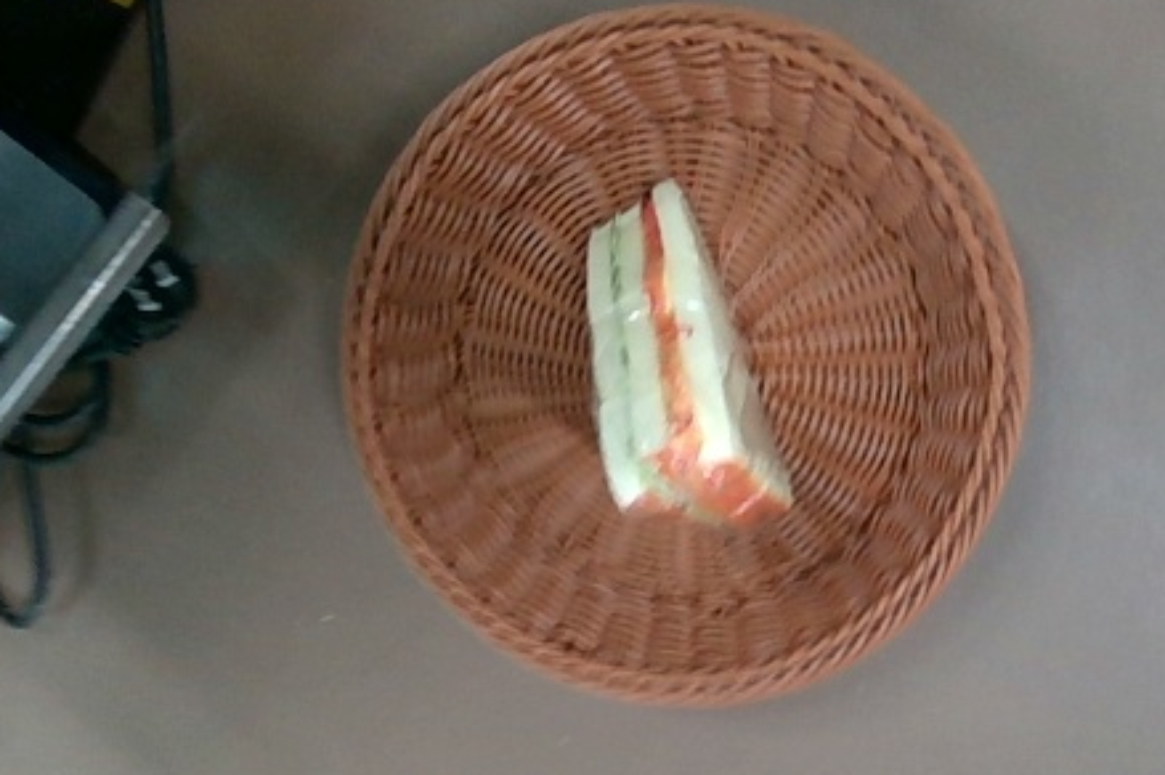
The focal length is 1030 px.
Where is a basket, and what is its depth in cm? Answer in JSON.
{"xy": [895, 195], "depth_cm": 43.0}
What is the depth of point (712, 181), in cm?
45.2
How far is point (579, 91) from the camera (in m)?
0.435
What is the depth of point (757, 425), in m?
0.429
